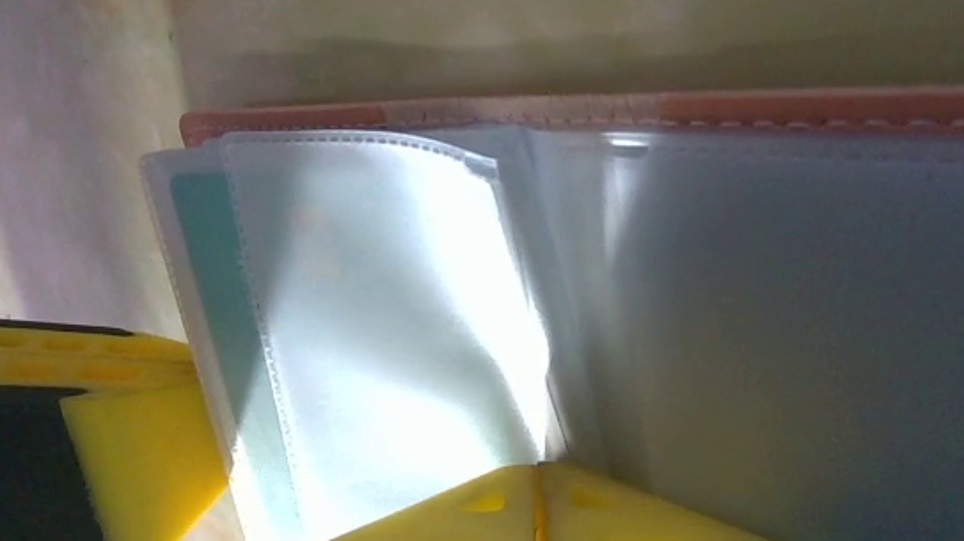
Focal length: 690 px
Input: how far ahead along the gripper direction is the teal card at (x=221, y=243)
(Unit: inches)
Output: I'd say 1.3 in.
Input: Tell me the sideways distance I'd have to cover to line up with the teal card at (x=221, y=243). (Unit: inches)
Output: About 2.1 in to the left, I think.
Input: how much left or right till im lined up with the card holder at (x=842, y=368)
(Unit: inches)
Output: Roughly 1.1 in to the right.
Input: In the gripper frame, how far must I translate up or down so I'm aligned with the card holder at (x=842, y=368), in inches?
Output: 1.3 in up in the wrist view.
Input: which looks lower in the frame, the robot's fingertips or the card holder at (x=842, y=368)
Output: In the frame, the robot's fingertips appear lower than the card holder at (x=842, y=368).
